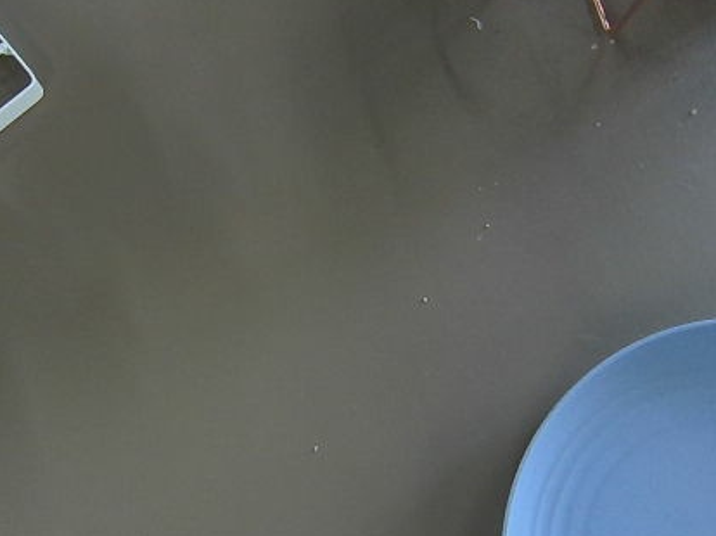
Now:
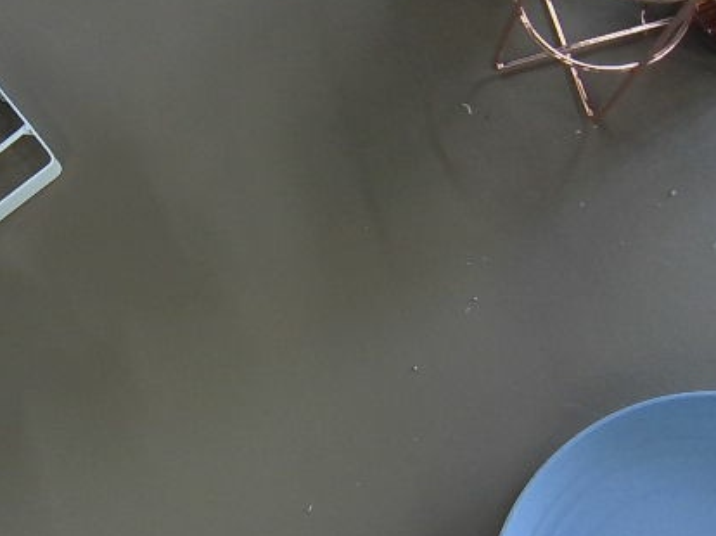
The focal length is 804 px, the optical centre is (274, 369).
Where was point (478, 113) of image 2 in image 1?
[488, 27]
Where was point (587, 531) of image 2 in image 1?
[605, 467]
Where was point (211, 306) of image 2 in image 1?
[207, 237]
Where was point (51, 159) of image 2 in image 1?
[31, 81]
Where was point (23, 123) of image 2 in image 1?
[0, 42]
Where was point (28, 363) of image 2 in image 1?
[13, 301]
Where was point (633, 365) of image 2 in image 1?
[653, 294]
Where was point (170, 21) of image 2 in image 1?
out of view
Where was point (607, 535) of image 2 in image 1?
[626, 470]
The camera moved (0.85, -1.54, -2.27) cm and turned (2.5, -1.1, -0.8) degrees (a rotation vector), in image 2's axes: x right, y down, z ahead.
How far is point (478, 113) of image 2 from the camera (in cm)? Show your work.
Same point in image 1: (488, 27)
Lens distortion: small
With the camera's turn undone = (488, 27) rotated by (-2.5, 1.1, 0.8) degrees = (505, 69)
Disparity in y = 69 - 113 = -44 px
Pixels from centre = 69 - 369 = -300 px
Depth = (focal length * move down - pixels from centre * move ahead) / disparity = (804 * (-1.54) - (-300) * (-2.27)) / (-44) = (-1238.16 - 681) / (-44) = -1919.16 / (-44) = 43.6 cm
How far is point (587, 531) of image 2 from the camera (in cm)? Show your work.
Same point in image 1: (605, 467)
Lens distortion: small
With the camera's turn undone = (605, 467) rotated by (-2.5, 1.1, 0.8) degrees = (624, 509)
Disparity in x = 624 - 587 = 37 px
Pixels from centre = 624 - 274 = 350 px
Depth = (focal length * move right - pixels from centre * move ahead) / disparity = (804 * 0.85 - 350 * (-2.27)) / 37 = (683.4 - (-794.5)) / 37 = 1477.9 / 37 = 39.9 cm
